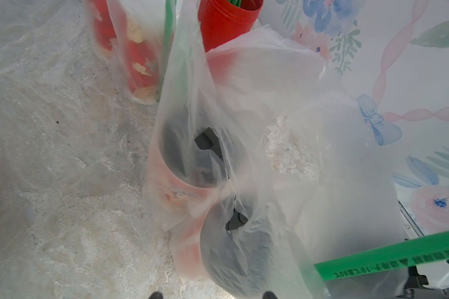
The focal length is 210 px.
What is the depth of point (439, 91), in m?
0.454
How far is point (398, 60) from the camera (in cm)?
48.2
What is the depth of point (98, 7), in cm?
31.1
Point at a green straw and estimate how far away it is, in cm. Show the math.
Pixel: (422, 251)
Opposite edges: (419, 238), (424, 263)
Size in pixels = √((424 - 419)² + (263 - 238)²) = 25 px
Physical size ≈ 1.2 cm
Depth = focal length × physical size / size in pixels = 210 × 1.2 / 25 = 10.1 cm
